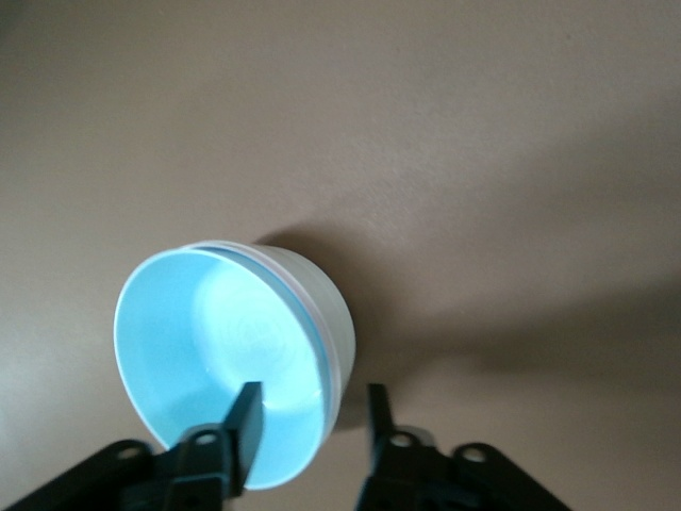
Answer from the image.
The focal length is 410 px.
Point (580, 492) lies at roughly 19.1 cm from the camera.
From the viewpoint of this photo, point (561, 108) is 16.6 cm away.
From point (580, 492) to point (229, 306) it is 19.8 cm.
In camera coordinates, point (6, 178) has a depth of 32.8 cm.
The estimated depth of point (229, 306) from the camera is 23.1 cm.
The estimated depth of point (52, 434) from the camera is 37.1 cm.
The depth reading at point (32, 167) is 31.3 cm.
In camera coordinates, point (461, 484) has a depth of 10.4 cm.
